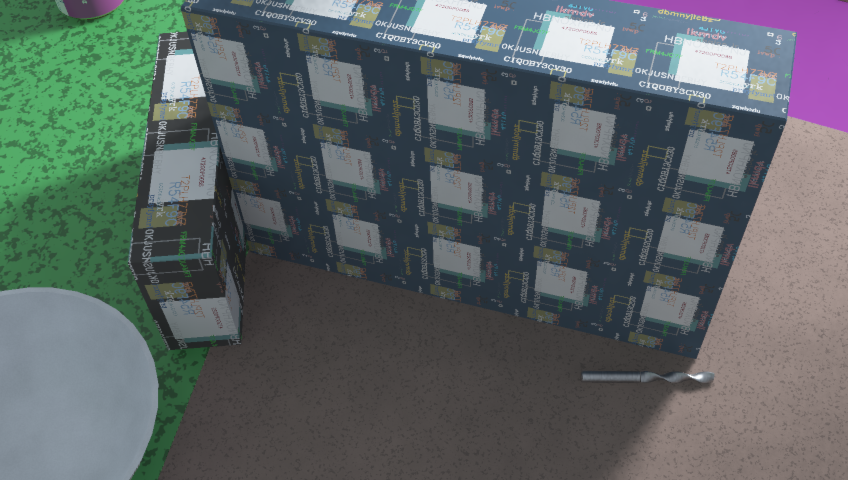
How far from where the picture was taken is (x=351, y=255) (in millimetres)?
565

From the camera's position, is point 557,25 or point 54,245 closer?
point 557,25

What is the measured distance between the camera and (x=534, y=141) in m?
0.445

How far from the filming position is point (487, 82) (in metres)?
0.425

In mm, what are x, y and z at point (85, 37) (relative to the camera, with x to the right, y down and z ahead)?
(-251, -150, 722)

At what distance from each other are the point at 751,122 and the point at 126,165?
1.351 ft

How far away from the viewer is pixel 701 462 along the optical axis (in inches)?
19.89

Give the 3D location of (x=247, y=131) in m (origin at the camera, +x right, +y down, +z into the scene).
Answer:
(-0.091, -0.056, 0.503)

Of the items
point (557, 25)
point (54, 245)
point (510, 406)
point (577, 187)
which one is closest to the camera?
point (557, 25)

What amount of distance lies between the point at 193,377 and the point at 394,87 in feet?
0.694

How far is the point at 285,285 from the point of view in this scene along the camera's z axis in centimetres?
58.1

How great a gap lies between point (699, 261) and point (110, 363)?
12.41 inches

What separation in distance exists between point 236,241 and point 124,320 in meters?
0.082

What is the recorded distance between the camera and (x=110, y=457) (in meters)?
0.508

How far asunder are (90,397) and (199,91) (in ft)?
0.597

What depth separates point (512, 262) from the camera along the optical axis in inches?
20.58

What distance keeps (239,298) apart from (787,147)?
1.197 feet

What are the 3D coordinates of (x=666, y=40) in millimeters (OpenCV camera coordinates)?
(105, -87, 422)

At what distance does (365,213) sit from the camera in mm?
528

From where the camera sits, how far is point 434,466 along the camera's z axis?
508 mm

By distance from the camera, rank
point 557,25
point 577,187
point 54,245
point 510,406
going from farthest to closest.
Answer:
point 54,245 → point 510,406 → point 577,187 → point 557,25

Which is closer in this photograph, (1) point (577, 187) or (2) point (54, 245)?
(1) point (577, 187)
